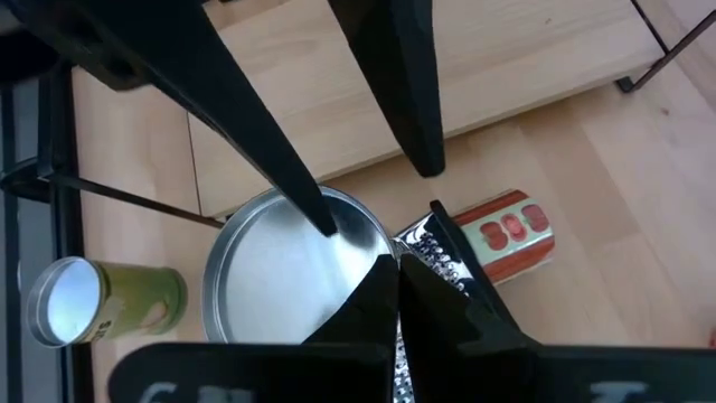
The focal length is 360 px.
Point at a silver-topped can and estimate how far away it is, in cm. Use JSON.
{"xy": [97, 300], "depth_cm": 27.0}
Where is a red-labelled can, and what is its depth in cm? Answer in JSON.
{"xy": [506, 227], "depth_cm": 24.7}
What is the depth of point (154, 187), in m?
0.407
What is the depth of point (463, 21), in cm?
31.9
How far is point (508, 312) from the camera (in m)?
0.225
